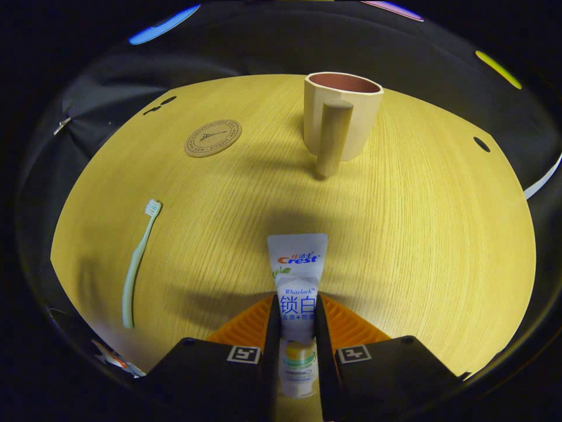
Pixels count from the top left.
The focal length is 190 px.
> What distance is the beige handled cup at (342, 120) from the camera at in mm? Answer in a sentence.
The camera sees the beige handled cup at (342, 120) at a depth of 113 mm.
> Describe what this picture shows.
A gripper is at a Crest toothpaste tube over a wooden table that also holds a light-coloured mug, a round brown coaster-like disc and a pale green toothbrush.
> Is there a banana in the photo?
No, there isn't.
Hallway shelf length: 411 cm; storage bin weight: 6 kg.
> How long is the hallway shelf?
The hallway shelf is 411 cm long.
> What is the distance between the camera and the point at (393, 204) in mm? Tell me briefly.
The point at (393, 204) sits 171 mm from the camera.
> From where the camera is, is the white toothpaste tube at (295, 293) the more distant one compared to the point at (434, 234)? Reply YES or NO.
NO
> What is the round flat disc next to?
The round flat disc is next to the mug on the table.
